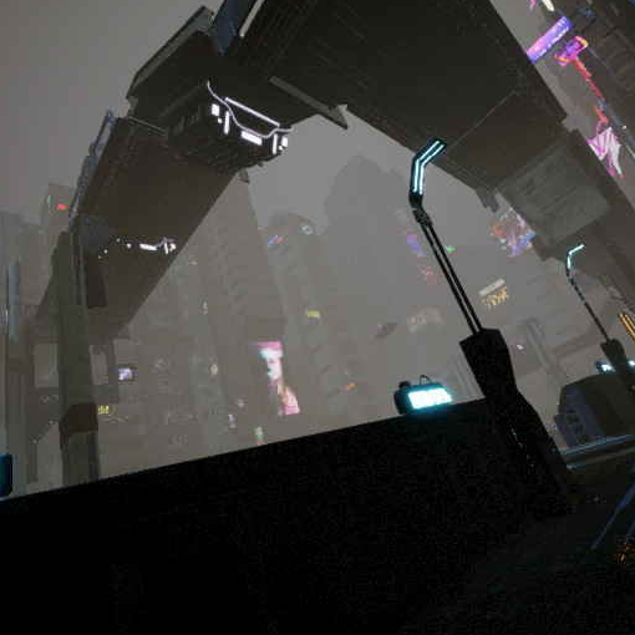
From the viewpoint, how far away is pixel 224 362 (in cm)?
7164

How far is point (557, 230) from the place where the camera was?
2544 centimetres

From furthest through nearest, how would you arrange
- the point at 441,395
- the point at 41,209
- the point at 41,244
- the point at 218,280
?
the point at 218,280 > the point at 41,209 > the point at 41,244 > the point at 441,395

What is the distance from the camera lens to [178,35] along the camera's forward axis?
46.9 feet

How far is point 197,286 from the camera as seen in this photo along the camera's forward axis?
244 feet

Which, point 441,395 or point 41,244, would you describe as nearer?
point 441,395

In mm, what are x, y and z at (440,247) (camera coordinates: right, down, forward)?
(2482, -1415, 7838)

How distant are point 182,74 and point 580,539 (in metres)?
16.6

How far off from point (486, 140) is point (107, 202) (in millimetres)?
18935

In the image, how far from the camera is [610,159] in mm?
62551

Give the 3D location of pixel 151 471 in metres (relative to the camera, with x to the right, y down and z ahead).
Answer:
(-1.33, 1.24, 3.34)

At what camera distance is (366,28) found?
41.8 feet

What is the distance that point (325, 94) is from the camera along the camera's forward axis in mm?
14514

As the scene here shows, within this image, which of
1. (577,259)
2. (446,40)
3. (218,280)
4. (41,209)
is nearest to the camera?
(446,40)

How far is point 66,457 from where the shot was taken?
15.6 meters

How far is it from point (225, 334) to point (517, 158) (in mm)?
61577

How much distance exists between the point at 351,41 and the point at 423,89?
390 cm

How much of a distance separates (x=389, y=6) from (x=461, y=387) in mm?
64036

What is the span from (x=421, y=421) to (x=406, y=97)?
46.9 ft

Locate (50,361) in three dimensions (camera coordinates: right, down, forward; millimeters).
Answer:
(-31944, 5315, 50664)

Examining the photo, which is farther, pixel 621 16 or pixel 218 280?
pixel 218 280

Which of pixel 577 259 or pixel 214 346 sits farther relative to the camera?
pixel 214 346

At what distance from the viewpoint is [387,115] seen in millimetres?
16268
